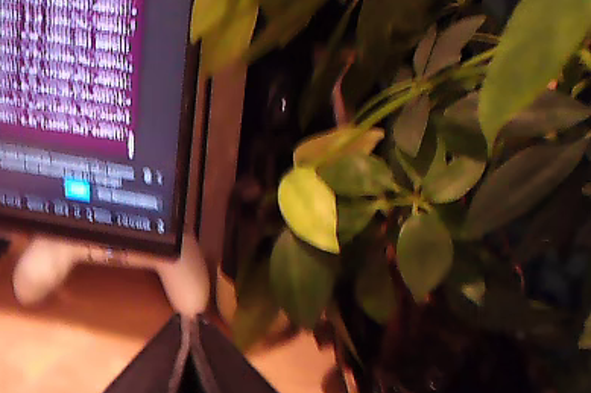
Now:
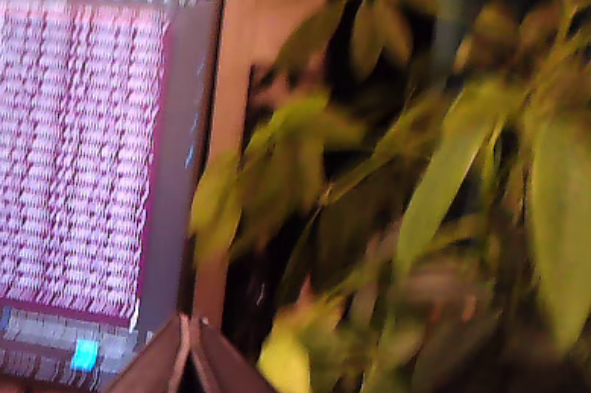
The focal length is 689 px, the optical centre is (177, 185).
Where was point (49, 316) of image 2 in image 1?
[30, 148]
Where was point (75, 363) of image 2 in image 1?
[66, 196]
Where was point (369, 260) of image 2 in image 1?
[420, 68]
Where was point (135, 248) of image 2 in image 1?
[126, 61]
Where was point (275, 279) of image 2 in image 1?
[300, 88]
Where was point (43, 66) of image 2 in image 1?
out of view
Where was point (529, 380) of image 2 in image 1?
out of view
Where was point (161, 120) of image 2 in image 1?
out of view
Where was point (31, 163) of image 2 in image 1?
out of view
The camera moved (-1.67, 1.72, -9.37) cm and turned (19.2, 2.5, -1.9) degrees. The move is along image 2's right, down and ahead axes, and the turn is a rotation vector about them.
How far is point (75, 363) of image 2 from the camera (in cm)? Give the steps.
Same point in image 1: (66, 196)
Lens distortion: small
Corrected for the turn = (66, 196) rotated by (-19.2, -2.5, 1.9) degrees = (22, 434)
Shift in y = 434 - 363 = 71 px
Pixels from centre = 434 - 185 = 249 px
Depth = (focal length × move down - pixels from centre × move ahead) / shift = (689 × 1.72 - 249 × (-9.37)) / 71 = (1185.08 - (-2333.13)) / 71 = 3518.21 / 71 = 49.6 cm
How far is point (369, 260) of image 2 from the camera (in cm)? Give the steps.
Same point in image 1: (420, 68)
Lens distortion: small
Corrected for the turn = (420, 68) rotated by (-19.2, -2.5, 1.9) degrees = (387, 309)
Shift in y = 309 - 260 = 49 px
Pixels from centre = 309 - 185 = 124 px
Depth = (focal length × move down - pixels from centre × move ahead) / shift = (689 × 1.72 - 124 × (-9.37)) / 49 = (1185.08 - (-1161.88)) / 49 = 2346.96 / 49 = 47.9 cm
